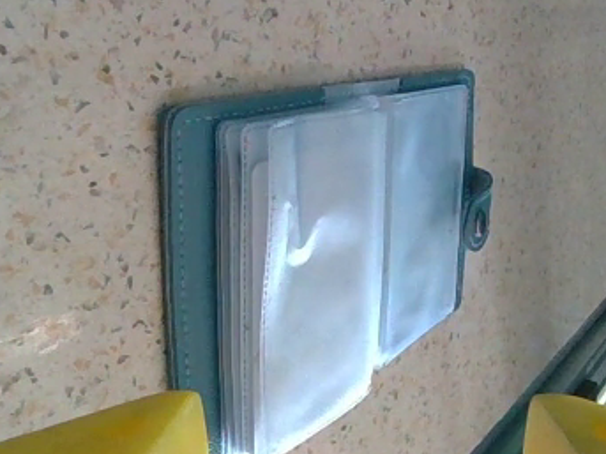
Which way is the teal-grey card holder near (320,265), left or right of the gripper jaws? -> Left, judging by the image.
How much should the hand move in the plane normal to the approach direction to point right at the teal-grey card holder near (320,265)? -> It's 1.2 cm to the left and 3.4 cm down.
